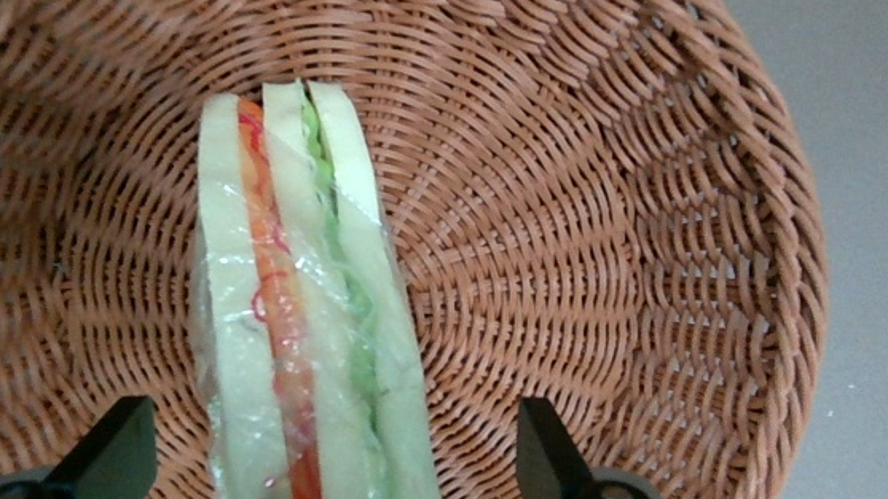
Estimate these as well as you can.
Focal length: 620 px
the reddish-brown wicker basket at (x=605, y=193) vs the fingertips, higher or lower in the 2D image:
Higher.
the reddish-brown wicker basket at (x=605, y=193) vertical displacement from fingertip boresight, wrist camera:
0.050m up.
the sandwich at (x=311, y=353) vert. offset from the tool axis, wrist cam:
0.024m up.
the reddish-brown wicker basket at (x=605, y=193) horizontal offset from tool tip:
0.093m right.
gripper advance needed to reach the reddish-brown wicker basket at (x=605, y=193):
0.072m.
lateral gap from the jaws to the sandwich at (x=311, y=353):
0.005m left.
